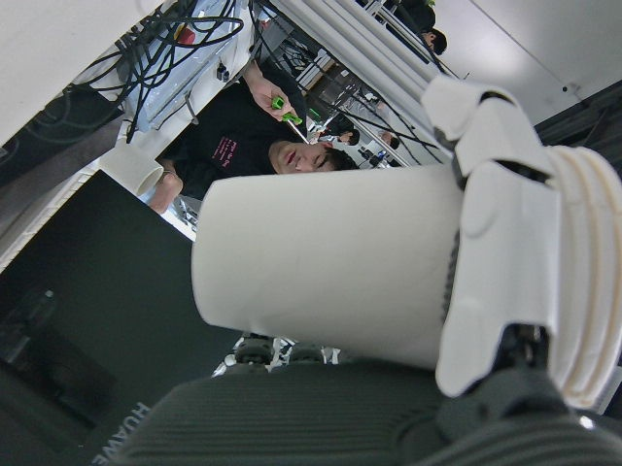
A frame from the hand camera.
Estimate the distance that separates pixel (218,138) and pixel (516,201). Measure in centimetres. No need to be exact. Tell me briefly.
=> Going straight from pixel (218,138) to pixel (516,201) covers 134 cm.
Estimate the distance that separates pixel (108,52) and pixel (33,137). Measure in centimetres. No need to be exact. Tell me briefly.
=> Going straight from pixel (108,52) to pixel (33,137) covers 14 cm.
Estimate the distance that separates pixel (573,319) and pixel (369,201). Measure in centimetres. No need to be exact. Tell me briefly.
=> Going straight from pixel (573,319) to pixel (369,201) covers 5 cm.
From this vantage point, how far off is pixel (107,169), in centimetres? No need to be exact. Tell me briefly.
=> Seen from the camera, pixel (107,169) lies at a depth of 83 cm.
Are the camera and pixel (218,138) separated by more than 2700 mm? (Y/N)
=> N.
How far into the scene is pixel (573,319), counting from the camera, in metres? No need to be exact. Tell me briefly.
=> Pixel (573,319) is at a depth of 0.09 m.
